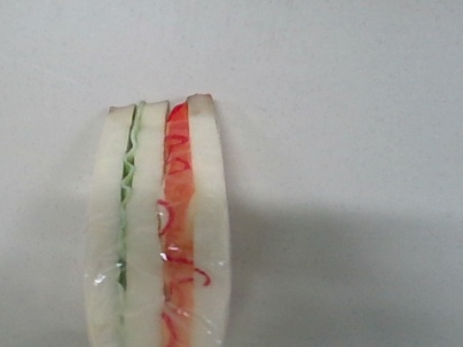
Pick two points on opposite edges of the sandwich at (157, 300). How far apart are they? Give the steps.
True size ≈ 4.7 cm
Edges: (85, 300), (229, 300)
Apparent size = 229 − 85 = 144 px
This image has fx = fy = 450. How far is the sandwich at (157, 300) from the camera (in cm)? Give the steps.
Depth = focal length × true size ÷ apparent size = 450 × 4.7 ÷ 144 = 14.7 cm
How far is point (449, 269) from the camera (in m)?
0.209
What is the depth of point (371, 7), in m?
0.184
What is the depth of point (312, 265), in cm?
21.2
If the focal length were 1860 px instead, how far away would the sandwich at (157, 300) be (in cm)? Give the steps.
Depth = focal length × true size ÷ apparent size = 1860 × 4.7 ÷ 144 = 60.7 cm
